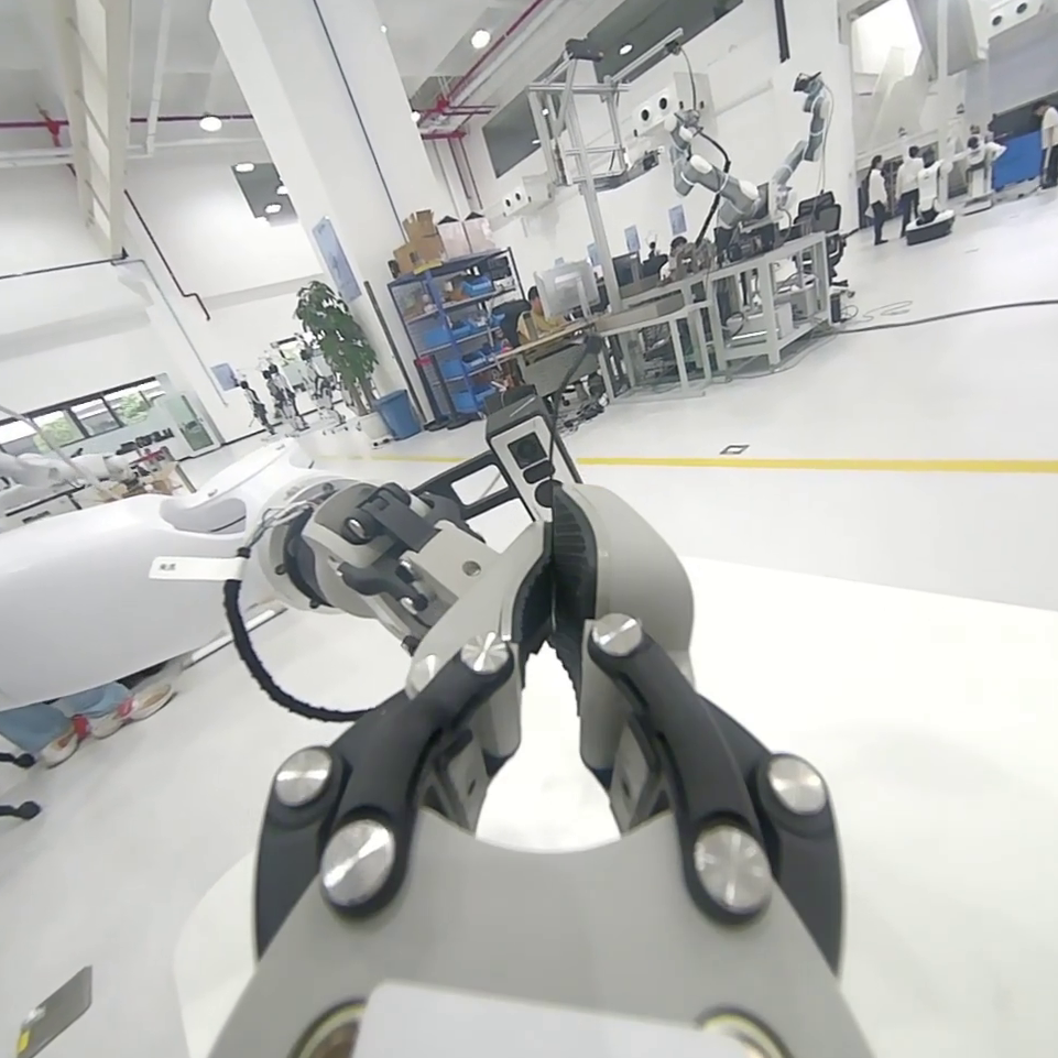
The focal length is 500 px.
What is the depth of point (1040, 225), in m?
4.388
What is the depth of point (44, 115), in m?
5.037
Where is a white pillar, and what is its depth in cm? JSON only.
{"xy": [309, 56], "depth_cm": 406.4}
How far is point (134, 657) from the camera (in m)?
0.268
